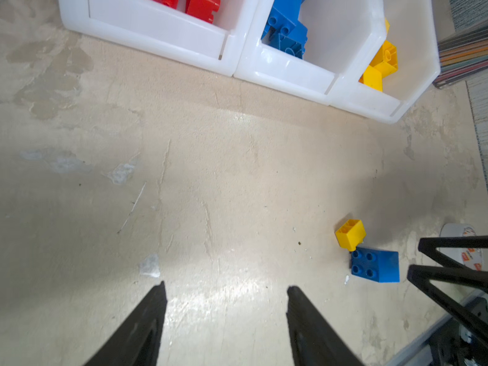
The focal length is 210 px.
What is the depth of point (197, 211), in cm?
18.2
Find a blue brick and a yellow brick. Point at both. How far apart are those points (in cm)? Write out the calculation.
Blue brick: at (375, 266), depth ≈ 23.0 cm
Yellow brick: at (351, 233), depth ≈ 23.9 cm
Offset in the image plane ≈ 3.8 cm
Depth offset = 23.9 - 23.0 = 0.9 cm
Distance = √(offset in the image plane² + depth offset²) = √(3.8² + 0.9²) = 3.9 cm
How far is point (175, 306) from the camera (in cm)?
16.6
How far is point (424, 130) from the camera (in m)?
0.378
